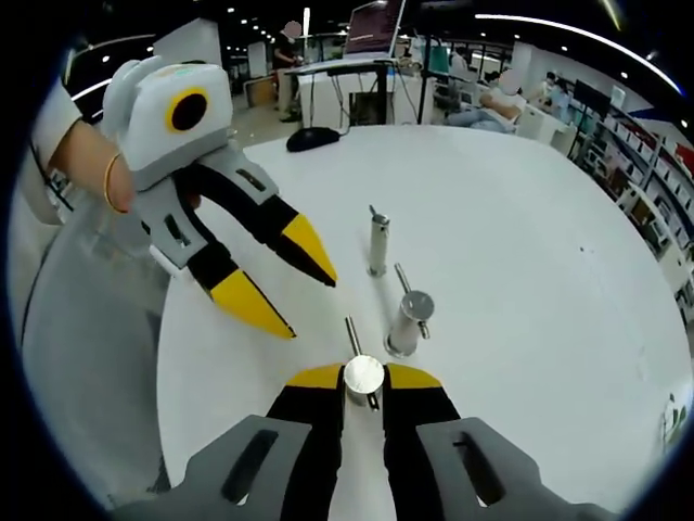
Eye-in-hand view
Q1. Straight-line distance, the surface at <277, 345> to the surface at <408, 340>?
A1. approximately 10.6 centimeters

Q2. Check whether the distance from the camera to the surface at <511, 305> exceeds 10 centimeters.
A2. yes

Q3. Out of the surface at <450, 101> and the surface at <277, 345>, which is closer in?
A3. the surface at <277, 345>

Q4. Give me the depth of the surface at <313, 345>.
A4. approximately 17.3 centimeters

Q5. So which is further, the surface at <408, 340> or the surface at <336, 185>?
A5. the surface at <336, 185>

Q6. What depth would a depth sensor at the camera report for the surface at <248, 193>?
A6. approximately 12.9 centimeters

